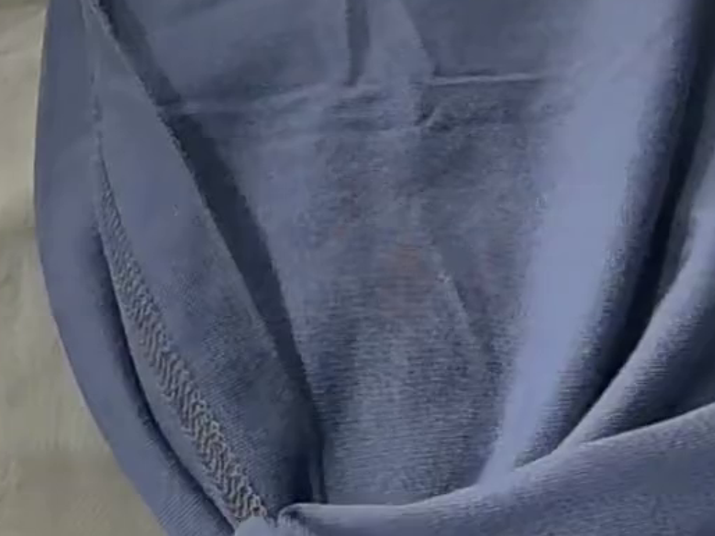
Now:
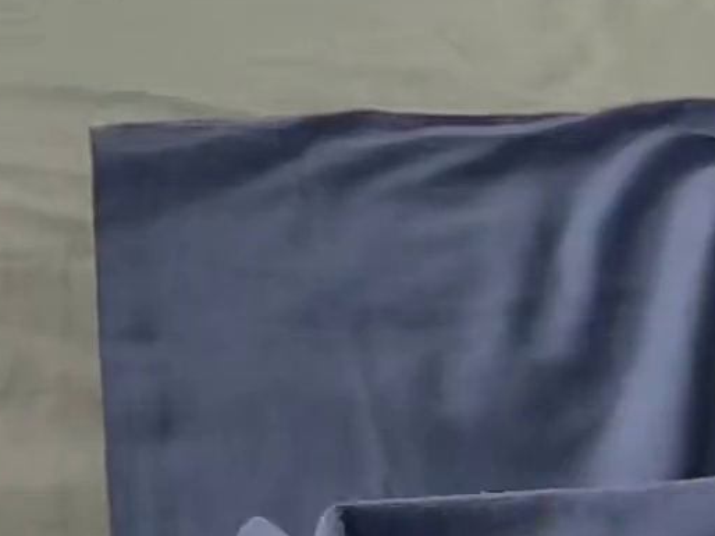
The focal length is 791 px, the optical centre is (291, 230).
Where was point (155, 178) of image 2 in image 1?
out of view
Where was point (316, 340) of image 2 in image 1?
out of view
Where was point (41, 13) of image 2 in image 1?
out of view
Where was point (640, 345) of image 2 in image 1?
out of view
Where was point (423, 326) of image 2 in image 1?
out of view
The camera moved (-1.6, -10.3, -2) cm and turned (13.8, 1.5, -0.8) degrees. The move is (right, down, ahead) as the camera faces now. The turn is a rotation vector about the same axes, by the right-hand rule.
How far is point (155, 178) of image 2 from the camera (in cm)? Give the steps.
Match in image 1: out of view, so can't triangulate
Estimated depth ≈ 34.8 cm
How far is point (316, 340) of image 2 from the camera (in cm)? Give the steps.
Match in image 1: out of view, so can't triangulate
Estimated depth ≈ 29.1 cm
